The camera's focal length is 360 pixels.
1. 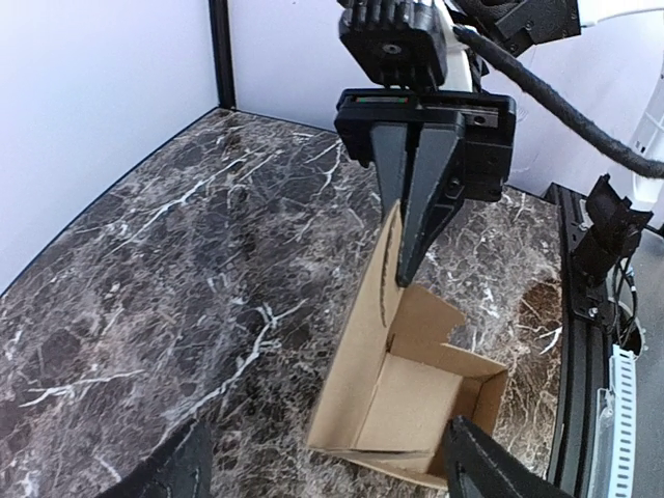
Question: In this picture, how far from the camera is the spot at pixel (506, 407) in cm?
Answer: ~31.0 centimeters

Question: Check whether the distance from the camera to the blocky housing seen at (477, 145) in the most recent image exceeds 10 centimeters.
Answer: yes

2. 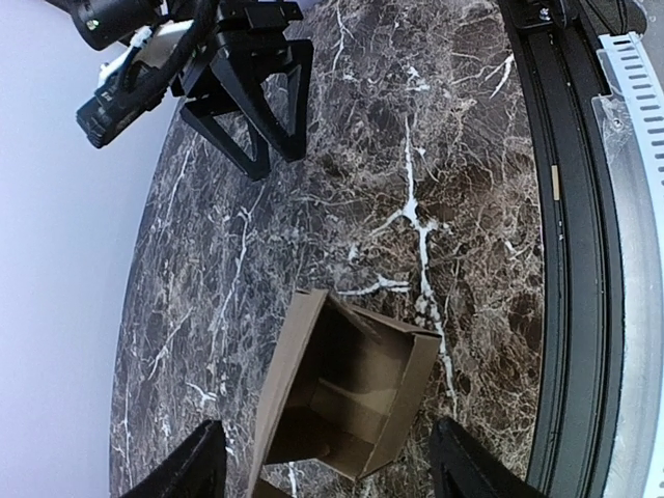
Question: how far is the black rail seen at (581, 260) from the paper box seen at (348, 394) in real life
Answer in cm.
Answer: ~21.5 centimeters

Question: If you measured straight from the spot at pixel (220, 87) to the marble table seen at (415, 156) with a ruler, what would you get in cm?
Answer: ~18.2 centimeters

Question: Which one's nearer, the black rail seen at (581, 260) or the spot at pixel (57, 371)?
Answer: the black rail seen at (581, 260)

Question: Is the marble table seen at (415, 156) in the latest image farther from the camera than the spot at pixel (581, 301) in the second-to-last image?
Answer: no

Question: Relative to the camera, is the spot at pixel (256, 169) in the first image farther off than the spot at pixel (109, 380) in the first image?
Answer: yes

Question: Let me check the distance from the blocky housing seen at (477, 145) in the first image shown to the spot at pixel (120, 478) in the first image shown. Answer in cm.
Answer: ~38.9 centimeters

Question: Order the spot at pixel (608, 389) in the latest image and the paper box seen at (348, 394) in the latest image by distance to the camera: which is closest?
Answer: the spot at pixel (608, 389) in the latest image

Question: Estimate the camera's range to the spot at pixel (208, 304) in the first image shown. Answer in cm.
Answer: ~38.5 centimeters

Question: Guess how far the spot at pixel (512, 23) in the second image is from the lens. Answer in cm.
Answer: ~27.7 centimeters

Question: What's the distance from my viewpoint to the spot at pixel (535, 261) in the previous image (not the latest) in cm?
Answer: ~44.4 centimeters

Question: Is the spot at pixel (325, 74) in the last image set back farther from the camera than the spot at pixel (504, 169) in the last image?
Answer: yes

